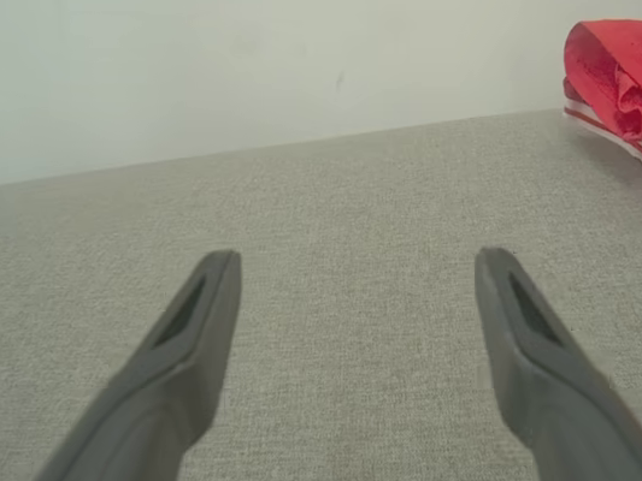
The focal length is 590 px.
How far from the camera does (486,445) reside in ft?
0.61

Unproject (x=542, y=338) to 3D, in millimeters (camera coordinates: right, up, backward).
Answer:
(31, -14, -82)

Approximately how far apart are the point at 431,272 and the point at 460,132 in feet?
0.51

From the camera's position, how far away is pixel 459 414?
0.644 feet

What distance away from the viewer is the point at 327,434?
0.20 m

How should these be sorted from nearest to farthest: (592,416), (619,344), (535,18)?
1. (592,416)
2. (619,344)
3. (535,18)

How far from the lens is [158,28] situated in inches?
22.45

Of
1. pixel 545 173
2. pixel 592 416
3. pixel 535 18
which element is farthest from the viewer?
pixel 535 18

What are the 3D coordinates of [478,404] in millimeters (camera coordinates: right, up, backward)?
(53, -55, -198)

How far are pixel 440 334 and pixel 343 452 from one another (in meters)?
0.06

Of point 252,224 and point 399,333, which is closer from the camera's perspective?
point 399,333

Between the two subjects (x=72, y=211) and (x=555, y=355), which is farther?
(x=72, y=211)

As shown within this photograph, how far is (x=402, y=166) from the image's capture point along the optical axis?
1.147ft

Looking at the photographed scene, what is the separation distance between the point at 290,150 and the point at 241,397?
0.692 feet

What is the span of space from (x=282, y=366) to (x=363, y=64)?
40.4cm

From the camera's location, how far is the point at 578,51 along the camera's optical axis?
0.30m

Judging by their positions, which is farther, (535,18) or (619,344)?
(535,18)

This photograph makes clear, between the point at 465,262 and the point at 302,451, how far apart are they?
11.1cm

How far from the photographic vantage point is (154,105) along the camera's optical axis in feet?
2.00

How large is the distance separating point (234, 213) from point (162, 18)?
320 mm

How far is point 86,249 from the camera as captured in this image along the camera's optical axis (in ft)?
1.09

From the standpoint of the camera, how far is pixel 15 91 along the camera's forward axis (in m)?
0.61

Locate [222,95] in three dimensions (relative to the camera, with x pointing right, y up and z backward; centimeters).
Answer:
(-9.8, 14.5, -59.5)
